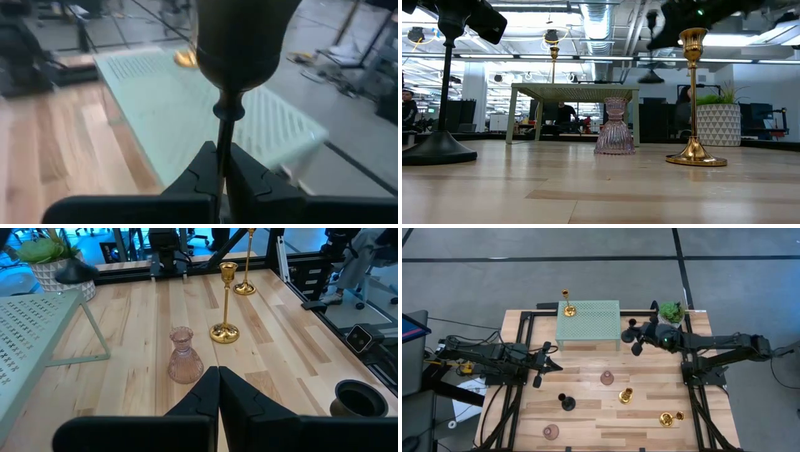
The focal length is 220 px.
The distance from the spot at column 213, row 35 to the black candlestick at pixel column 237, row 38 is 9 mm.
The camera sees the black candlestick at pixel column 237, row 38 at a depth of 70 mm.
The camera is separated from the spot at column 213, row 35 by 73 mm.
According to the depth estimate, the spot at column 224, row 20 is 68 mm from the camera.
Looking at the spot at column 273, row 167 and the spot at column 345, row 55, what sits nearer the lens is the spot at column 273, row 167.
